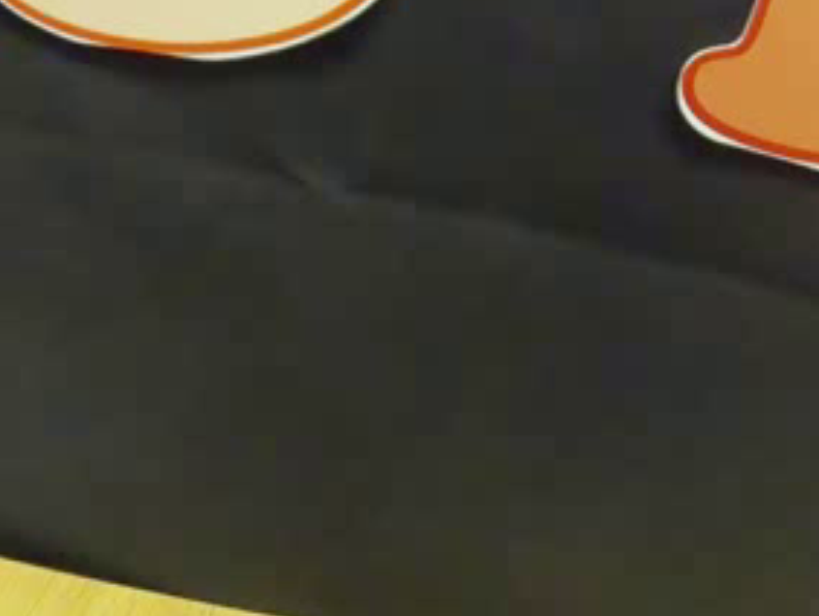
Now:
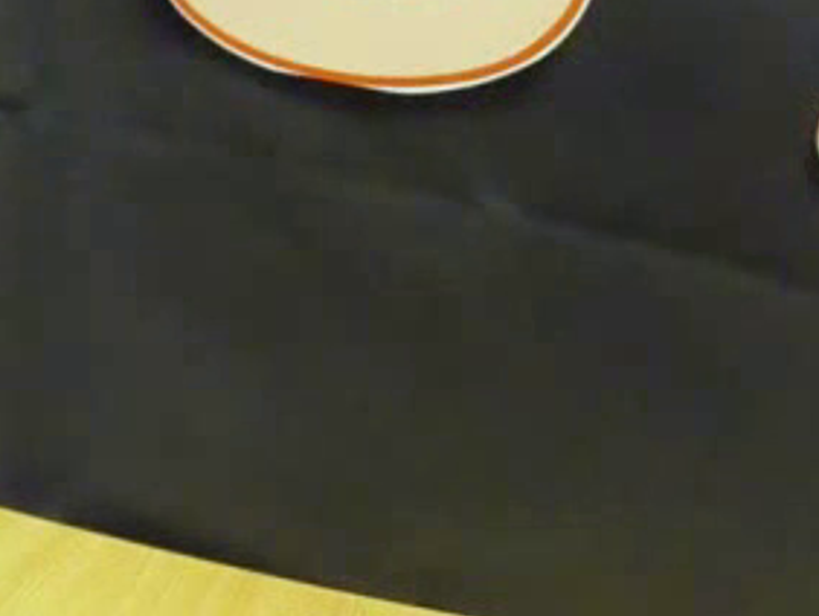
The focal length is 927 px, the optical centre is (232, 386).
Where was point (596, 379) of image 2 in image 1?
[437, 366]
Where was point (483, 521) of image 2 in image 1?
[324, 522]
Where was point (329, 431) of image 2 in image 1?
[152, 428]
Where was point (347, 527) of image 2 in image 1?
[179, 530]
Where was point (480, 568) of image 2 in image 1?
[326, 572]
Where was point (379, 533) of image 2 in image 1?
[213, 536]
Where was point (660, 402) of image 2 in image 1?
[511, 390]
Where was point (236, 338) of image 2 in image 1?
[48, 330]
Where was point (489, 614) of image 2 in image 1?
out of view
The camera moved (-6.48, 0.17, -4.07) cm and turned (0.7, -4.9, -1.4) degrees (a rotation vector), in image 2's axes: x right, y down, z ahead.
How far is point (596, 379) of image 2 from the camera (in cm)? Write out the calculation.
In image 1: (437, 366)
Lens distortion: too large to triangulate
Depth ≈ 53.4 cm
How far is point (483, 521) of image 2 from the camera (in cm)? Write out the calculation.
In image 1: (324, 522)
Lens distortion: too large to triangulate
Depth ≈ 59.5 cm
